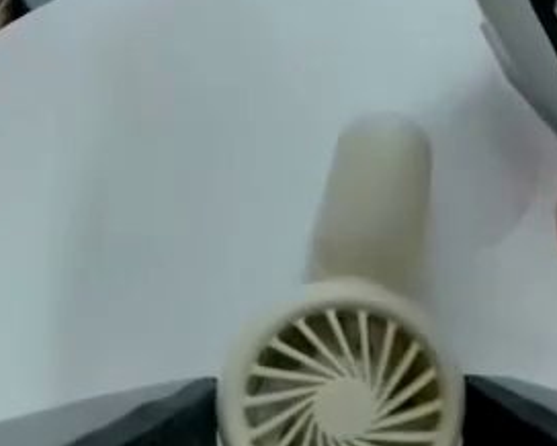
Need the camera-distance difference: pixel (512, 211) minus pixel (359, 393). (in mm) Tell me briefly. Around 53 mm, I think.
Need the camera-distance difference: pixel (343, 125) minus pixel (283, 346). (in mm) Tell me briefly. Around 81 mm, I think.
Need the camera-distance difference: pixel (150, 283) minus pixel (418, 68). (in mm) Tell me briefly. Around -23 mm, I think.
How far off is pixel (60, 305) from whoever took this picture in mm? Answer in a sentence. That's 138 mm.
